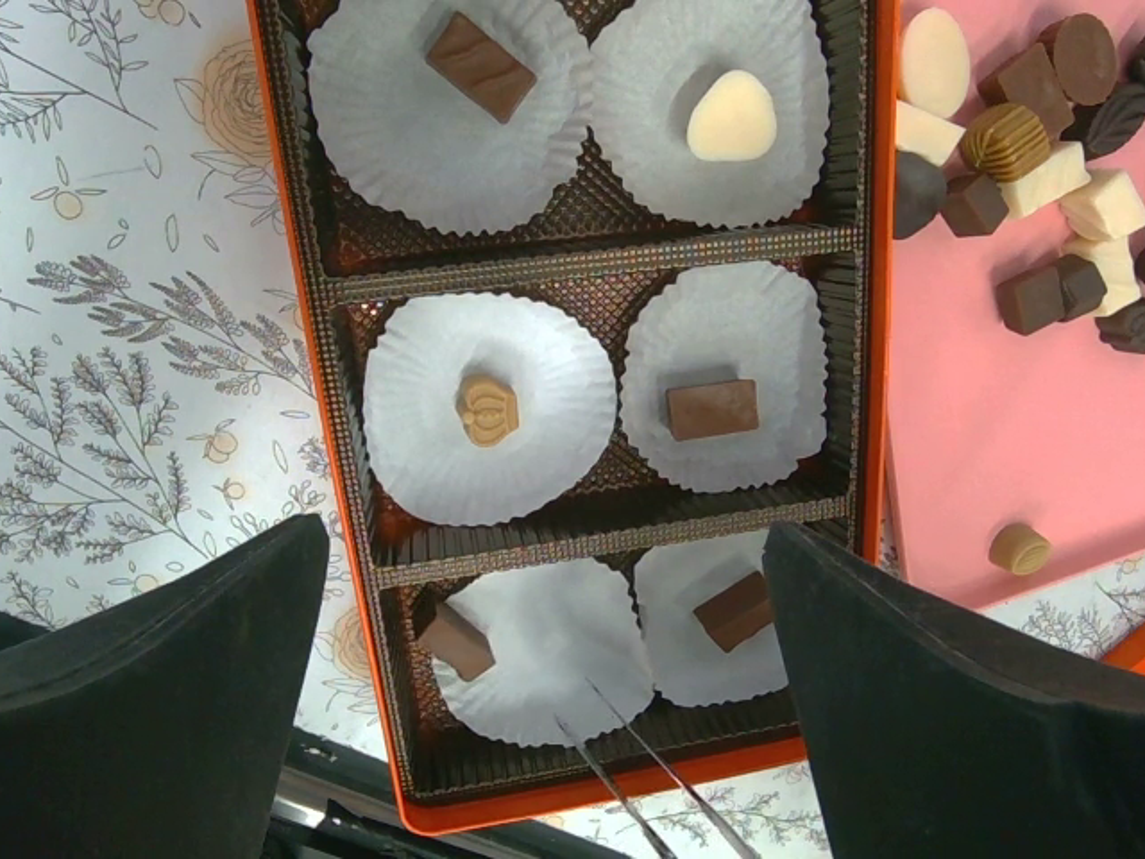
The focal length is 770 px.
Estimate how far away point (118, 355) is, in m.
0.286
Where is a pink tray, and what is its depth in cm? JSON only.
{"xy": [1117, 448], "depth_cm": 37.4}
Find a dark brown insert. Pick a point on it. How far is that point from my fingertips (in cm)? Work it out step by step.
Where the fingertips would meet: pixel (548, 535), depth ≈ 14.9 cm
Dark brown insert: pixel (596, 255), depth ≈ 26.2 cm
Ahead = object depth - fingertip depth = 26.2 - 14.9 = 11.3 cm
Right of the fingertips ≈ 1.5 cm
Down from the fingertips ≈ -8.1 cm
Straight-line distance = sqrt(ahead^2 + right^2 + down^2) = sqrt(11.3^2 + 1.5^2 + (-8.1)^2) = 14.0 cm
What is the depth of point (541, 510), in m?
0.310
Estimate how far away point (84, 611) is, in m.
0.312
